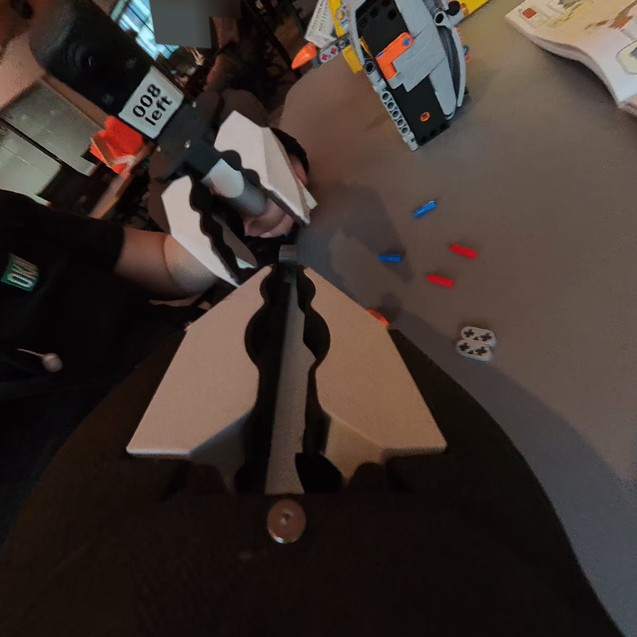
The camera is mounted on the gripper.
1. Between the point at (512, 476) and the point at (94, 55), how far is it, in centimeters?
25.8 cm
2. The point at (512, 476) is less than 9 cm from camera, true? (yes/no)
yes
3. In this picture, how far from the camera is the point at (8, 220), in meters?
0.302 m
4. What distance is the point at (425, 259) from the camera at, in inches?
8.4 in
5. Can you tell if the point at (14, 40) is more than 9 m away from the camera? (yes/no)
no
